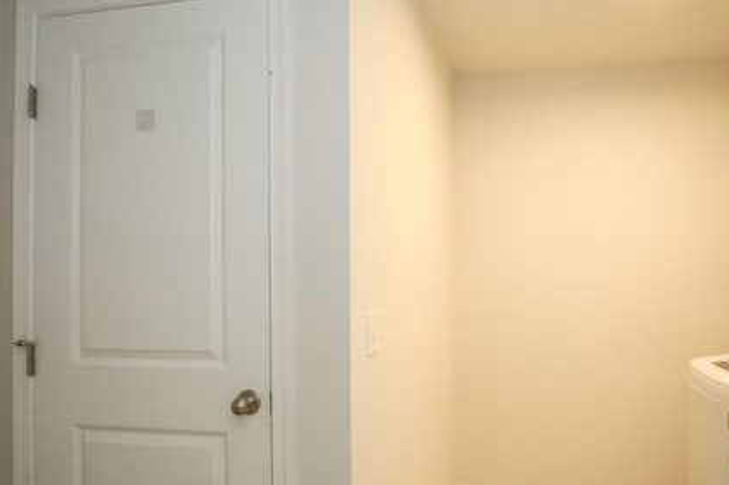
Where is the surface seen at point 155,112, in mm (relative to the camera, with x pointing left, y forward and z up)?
(590, 1588, 368)

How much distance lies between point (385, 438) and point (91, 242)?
108cm

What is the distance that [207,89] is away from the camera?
60.7 inches

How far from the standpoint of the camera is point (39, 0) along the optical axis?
67.0 inches

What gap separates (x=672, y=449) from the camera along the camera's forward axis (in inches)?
116

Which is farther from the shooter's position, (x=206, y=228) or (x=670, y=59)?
(x=670, y=59)

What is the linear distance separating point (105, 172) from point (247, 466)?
930mm

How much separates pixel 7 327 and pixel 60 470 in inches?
17.8

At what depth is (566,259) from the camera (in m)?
3.12

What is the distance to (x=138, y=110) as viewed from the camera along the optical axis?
63.0 inches

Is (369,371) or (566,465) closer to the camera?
(369,371)

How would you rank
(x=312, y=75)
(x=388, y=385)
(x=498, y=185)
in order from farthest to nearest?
(x=498, y=185)
(x=388, y=385)
(x=312, y=75)

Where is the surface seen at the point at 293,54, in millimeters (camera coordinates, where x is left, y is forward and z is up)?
(188, 1485, 501)

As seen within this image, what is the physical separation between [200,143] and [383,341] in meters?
0.82

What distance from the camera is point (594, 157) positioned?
3.10m

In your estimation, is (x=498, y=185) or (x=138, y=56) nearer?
(x=138, y=56)

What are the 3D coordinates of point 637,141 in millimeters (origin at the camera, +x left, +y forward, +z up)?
(-1546, 3047, 569)

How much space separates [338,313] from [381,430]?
51cm

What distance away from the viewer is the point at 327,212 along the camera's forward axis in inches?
57.0

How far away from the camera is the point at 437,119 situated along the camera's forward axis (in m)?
2.81

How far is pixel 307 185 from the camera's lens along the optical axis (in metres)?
1.46

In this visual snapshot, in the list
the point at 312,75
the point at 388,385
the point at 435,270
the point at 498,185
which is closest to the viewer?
the point at 312,75

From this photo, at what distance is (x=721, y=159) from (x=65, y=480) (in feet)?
10.9
